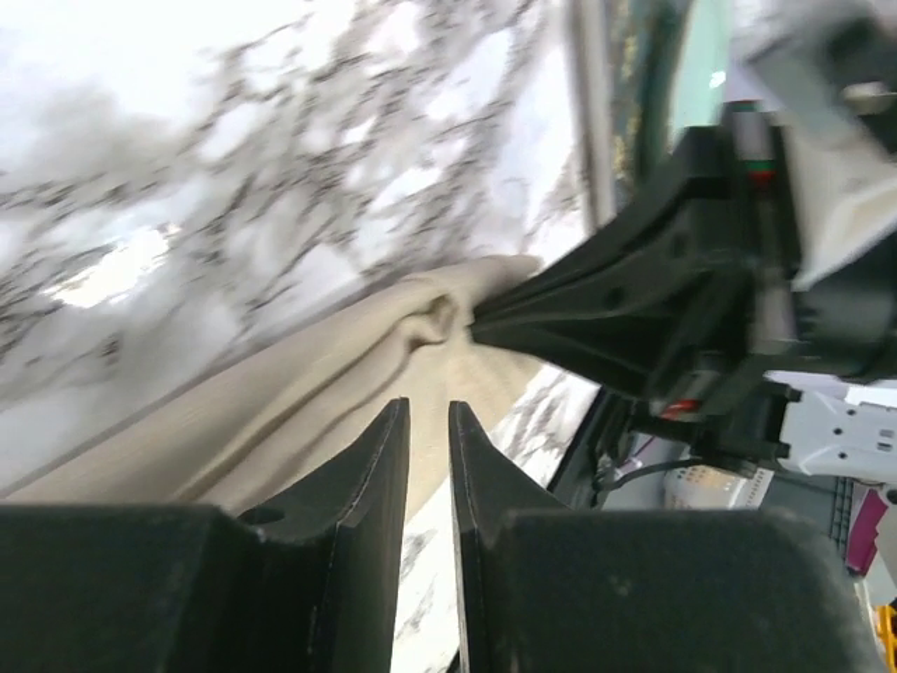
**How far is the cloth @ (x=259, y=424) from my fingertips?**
5.1 centimeters.

